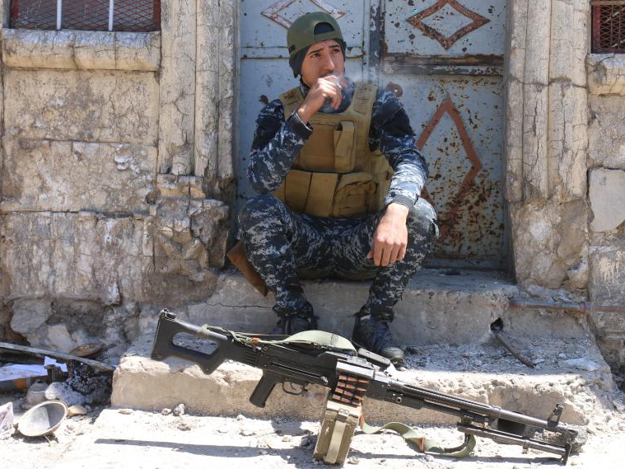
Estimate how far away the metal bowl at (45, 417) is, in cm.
303.9
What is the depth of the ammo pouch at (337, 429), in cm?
270.1
